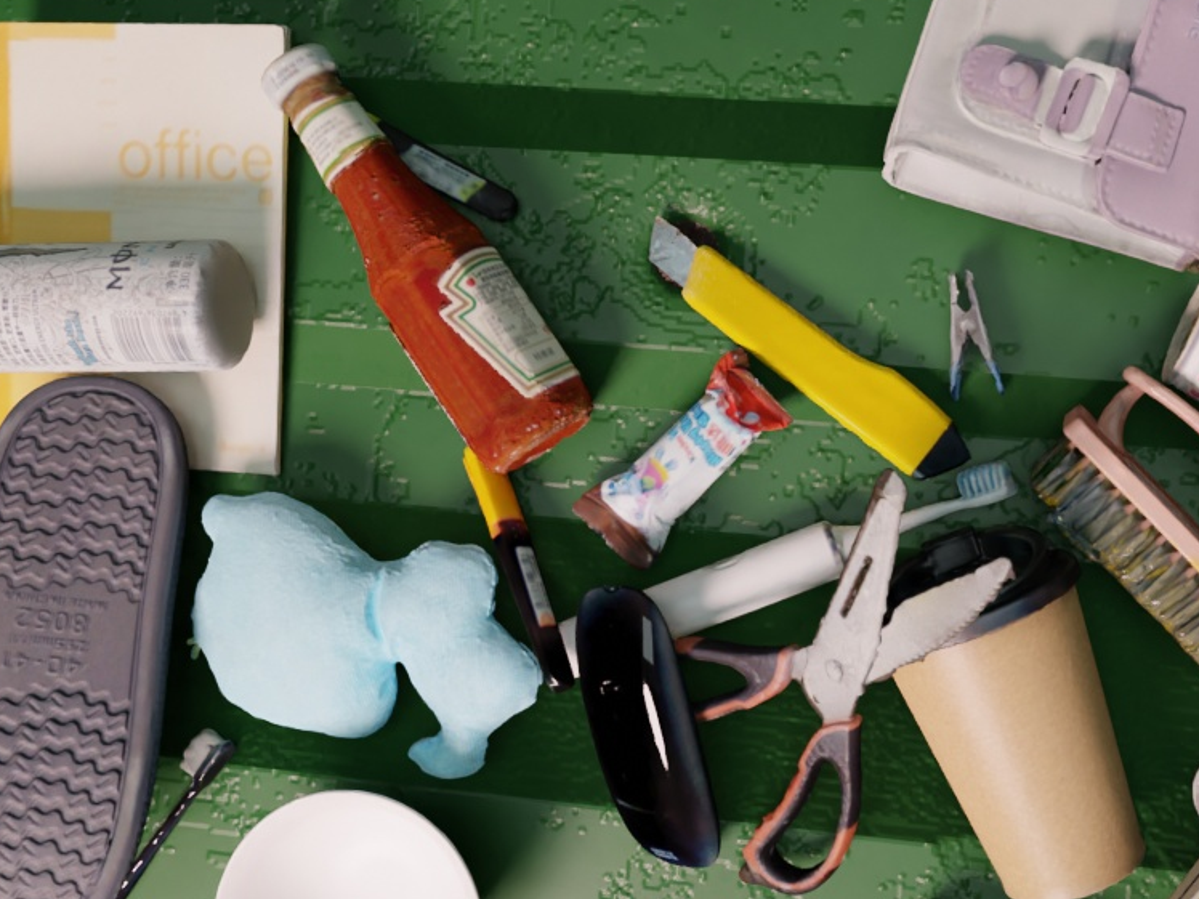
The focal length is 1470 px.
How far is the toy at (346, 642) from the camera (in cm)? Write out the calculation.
Edge pixels: (196, 590), (543, 682)
Actual size across the view ~ 16.1 cm
Size in pixels = sqrt((543 - 196)**2 + (682 - 590)**2) = 359 px
Depth = focal length * actual size / size in pixels = 1470 * 16.1 / 359 = 65.9 cm
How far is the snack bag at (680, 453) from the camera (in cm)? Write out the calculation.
Edge pixels: (605, 543), (763, 385)
Actual size across the view ~ 9.9 cm
Size in pixels = sqrt((763 - 605)**2 + (543 - 385)**2) = 223 px
Depth = focal length * actual size / size in pixels = 1470 * 9.9 / 223 = 65.3 cm
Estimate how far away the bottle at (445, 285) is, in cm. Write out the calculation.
Edge pixels: (286, 53), (551, 450)
Actual size across the view ~ 21.0 cm
Size in pixels = sqrt((551 - 286)**2 + (450 - 53)**2) = 477 px
Depth = focal length * actual size / size in pixels = 1470 * 21.0 / 477 = 64.7 cm
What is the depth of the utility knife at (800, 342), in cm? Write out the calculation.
Edge pixels: (653, 230), (958, 467)
Actual size across the view ~ 17.1 cm
Size in pixels = sqrt((958 - 653)**2 + (467 - 230)**2) = 386 px
Depth = focal length * actual size / size in pixels = 1470 * 17.1 / 386 = 65.1 cm
